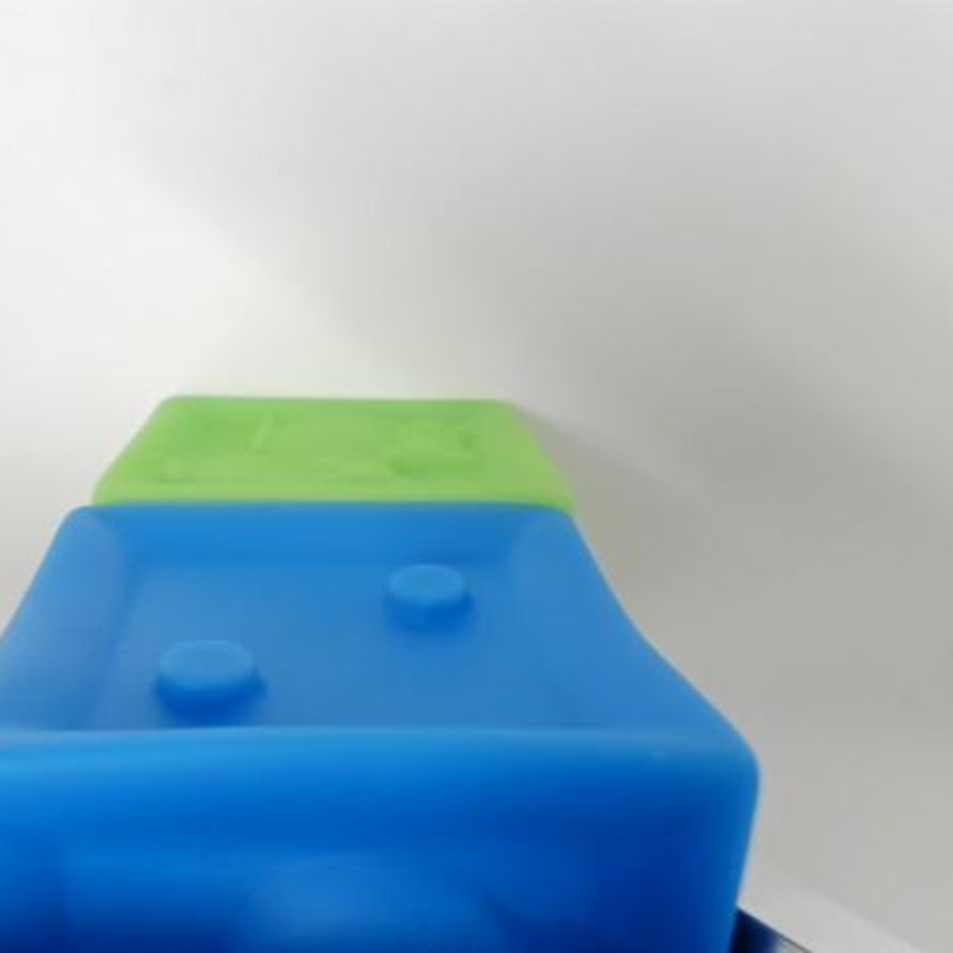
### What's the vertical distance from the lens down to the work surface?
163 millimetres

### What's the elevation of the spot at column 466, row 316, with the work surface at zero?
0 millimetres

